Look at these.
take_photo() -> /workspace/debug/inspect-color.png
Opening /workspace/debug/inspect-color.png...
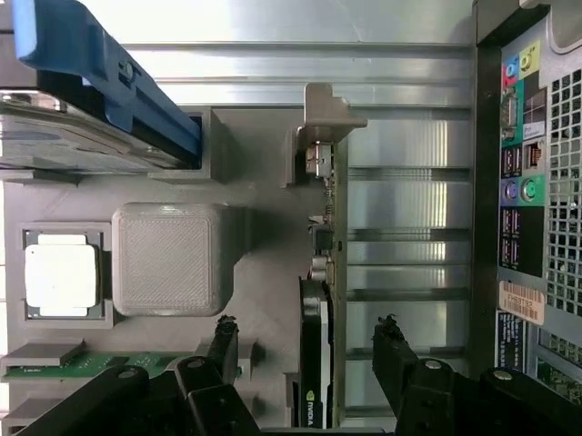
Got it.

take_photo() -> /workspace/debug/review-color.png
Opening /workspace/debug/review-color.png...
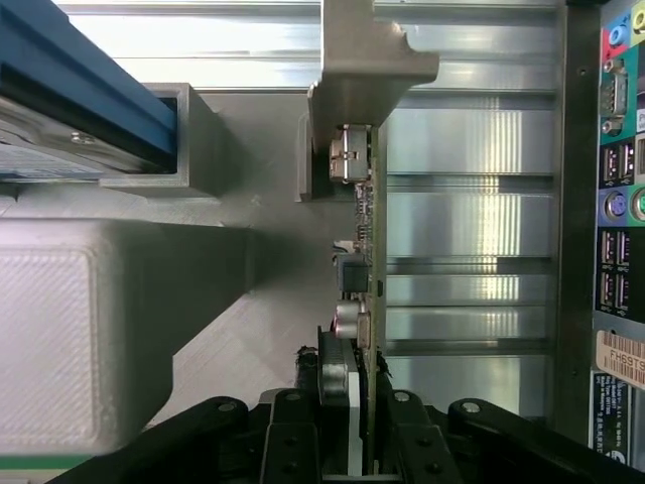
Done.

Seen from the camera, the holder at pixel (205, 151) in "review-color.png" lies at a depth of 161 mm.
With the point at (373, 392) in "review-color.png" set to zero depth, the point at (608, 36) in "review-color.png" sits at 55 mm.
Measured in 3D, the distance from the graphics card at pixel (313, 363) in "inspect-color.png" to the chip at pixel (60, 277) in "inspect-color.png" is 161 mm.
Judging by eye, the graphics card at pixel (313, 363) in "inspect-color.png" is 155 mm from the camera.
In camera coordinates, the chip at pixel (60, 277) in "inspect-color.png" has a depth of 212 mm.
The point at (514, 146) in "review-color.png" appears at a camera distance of 190 mm.
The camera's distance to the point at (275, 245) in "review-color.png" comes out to 186 mm.
